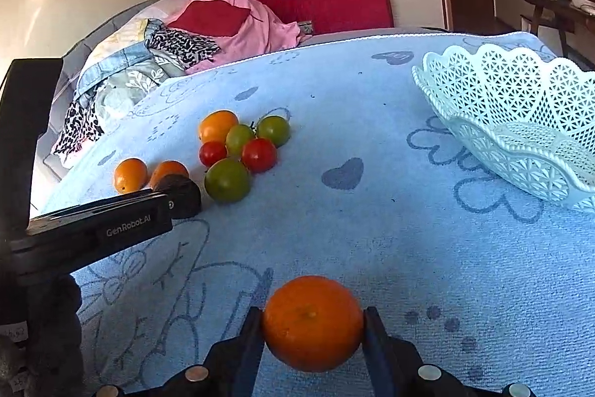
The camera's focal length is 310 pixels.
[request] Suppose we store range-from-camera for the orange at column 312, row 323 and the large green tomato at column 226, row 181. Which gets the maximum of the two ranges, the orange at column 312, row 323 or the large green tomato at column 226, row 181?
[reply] the large green tomato
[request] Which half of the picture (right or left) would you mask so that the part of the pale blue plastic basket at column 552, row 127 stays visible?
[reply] left
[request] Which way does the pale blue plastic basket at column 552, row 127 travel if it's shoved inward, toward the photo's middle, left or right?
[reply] left
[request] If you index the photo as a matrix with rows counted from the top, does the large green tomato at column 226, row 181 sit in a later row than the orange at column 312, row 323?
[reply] no
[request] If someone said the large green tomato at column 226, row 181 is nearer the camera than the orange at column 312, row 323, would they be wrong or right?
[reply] wrong
